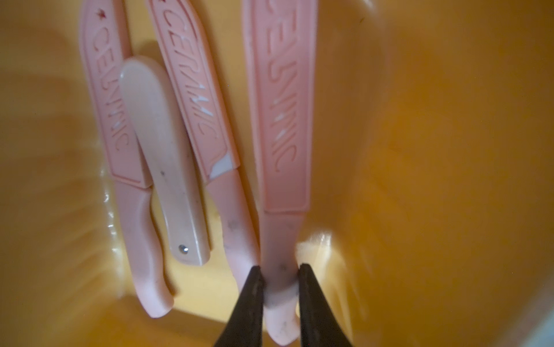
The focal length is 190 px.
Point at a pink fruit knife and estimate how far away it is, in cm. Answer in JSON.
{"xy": [179, 30], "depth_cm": 8.5}
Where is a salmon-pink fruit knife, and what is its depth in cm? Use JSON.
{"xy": [102, 30], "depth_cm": 8.6}
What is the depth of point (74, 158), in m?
0.102
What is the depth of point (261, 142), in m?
0.077
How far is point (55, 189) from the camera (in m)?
0.098
